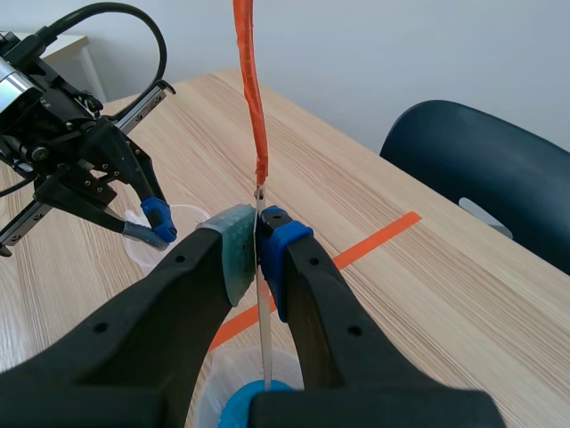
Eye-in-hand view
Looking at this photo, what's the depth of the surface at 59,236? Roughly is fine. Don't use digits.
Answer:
Fifty-one centimetres
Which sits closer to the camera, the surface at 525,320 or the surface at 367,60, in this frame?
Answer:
The surface at 525,320
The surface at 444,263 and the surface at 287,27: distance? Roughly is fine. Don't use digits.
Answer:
Eighty-nine centimetres
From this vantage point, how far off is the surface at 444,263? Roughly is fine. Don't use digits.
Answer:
Forty-five centimetres
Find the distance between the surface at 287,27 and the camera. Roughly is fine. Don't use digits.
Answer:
One hundred four centimetres
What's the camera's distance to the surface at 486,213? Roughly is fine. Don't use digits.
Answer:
Sixty-one centimetres
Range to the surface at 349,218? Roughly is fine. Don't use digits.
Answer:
Fifty-one centimetres
